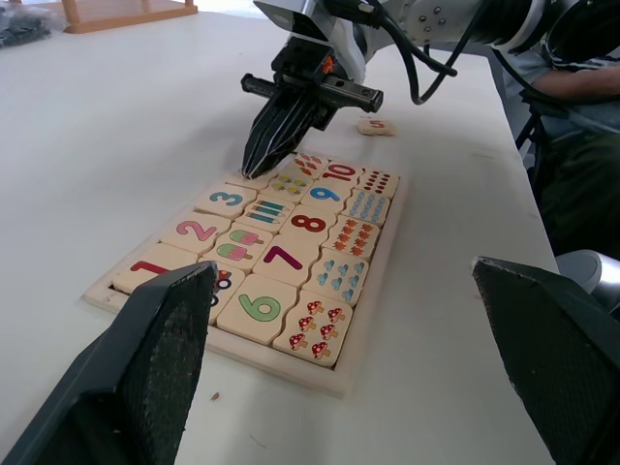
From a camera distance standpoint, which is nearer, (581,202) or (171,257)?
(171,257)

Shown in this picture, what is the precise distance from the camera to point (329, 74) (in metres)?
0.264

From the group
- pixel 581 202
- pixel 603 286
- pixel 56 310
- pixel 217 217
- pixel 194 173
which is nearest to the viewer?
pixel 56 310

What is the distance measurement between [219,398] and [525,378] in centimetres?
10.9

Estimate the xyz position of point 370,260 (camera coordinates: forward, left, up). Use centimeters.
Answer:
(22.2, -3.5, -1.6)

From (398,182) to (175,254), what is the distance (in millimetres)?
183

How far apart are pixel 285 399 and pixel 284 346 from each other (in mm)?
23

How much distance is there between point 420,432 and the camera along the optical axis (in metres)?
0.143

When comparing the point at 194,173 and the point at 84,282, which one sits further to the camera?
the point at 194,173

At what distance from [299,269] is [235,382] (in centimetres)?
7.1

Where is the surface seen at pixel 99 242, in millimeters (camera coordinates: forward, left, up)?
(208, 116, -5)

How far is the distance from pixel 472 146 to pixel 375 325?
0.277 m

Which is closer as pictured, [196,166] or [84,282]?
[84,282]

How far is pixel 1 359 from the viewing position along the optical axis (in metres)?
0.148

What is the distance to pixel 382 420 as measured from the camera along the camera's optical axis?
0.477ft

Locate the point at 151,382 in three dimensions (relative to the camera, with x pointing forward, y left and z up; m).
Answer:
(0.062, 0.026, -0.024)

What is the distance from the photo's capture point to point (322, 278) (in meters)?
0.201

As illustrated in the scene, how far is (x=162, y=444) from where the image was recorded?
65mm

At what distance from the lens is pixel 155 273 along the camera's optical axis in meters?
0.189

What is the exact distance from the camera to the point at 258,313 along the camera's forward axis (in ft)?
0.581

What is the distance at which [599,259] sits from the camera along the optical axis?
0.405 m

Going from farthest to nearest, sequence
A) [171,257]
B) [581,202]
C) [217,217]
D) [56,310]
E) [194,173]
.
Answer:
[581,202], [194,173], [217,217], [171,257], [56,310]

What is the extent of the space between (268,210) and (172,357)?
18.0cm
